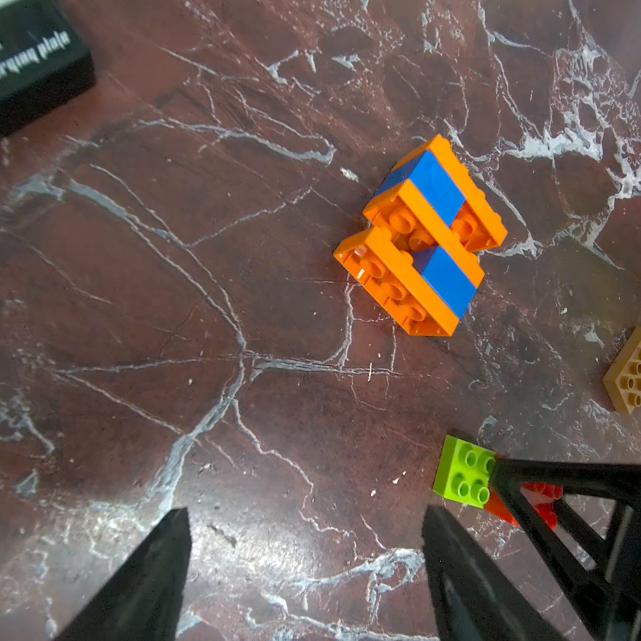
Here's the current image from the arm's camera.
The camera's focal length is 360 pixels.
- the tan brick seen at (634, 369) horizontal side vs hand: right
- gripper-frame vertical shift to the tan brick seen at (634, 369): 7 cm down
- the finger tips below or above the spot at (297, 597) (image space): above
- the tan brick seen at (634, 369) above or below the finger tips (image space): above
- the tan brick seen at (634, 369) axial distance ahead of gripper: 17 cm
